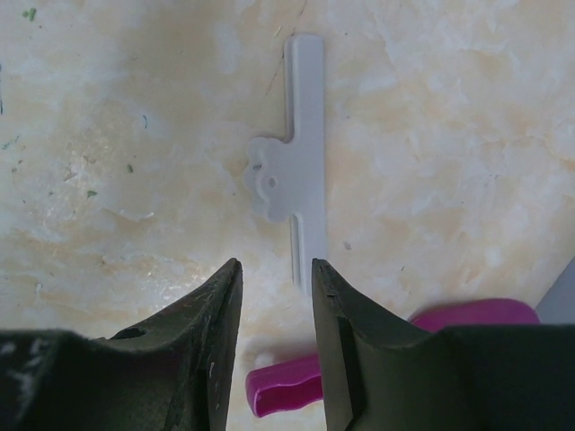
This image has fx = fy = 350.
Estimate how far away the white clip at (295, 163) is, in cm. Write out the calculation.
True size ~ 4.3 cm
Edge pixels: (248, 165), (323, 163)
Size in the image = sqrt((323 - 248)**2 + (165 - 163)**2) = 75 px
Depth = focal length * true size / size in the image = 350 * 4.3 / 75 = 20.1 cm
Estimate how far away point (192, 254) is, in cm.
20.6
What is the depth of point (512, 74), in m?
0.224
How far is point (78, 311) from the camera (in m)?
0.199
